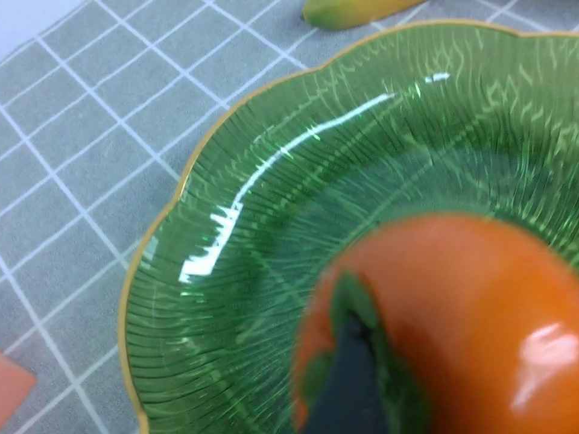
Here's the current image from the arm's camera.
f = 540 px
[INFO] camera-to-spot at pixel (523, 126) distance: 24.8 centimeters.
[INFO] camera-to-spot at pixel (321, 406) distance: 7.7 centimeters.
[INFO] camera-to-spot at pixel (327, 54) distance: 33.1 centimeters.
